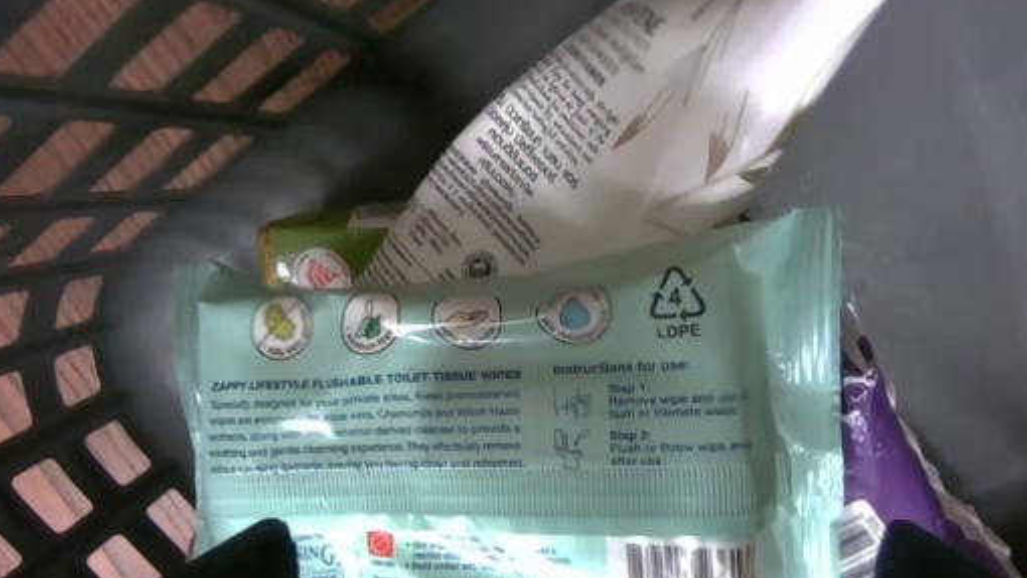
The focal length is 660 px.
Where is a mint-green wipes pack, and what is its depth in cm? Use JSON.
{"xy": [532, 425], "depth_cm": 11.4}
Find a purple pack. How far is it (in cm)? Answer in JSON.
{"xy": [895, 466], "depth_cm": 12.5}
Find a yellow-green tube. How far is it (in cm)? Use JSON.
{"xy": [321, 254], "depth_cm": 16.9}
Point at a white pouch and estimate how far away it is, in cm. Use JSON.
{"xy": [613, 123], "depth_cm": 12.4}
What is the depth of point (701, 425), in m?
0.108
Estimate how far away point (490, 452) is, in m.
0.116
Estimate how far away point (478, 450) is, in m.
0.116
